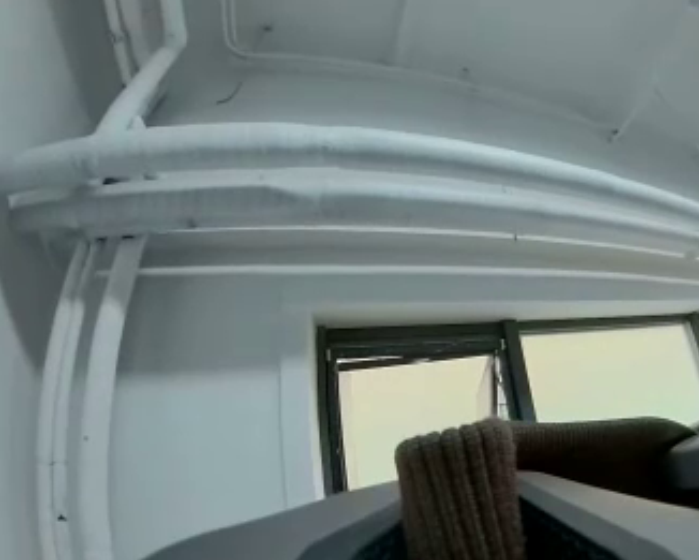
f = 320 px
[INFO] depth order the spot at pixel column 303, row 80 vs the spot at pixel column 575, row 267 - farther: The spot at pixel column 303, row 80.
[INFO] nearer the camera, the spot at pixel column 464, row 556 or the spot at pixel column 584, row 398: The spot at pixel column 464, row 556.
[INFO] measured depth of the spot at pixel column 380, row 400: 1.51 meters.
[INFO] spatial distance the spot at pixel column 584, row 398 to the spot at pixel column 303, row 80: 2.31 meters.
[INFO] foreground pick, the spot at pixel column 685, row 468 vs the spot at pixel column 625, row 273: The spot at pixel column 685, row 468.
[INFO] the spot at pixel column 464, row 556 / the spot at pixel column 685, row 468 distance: 0.13 meters.
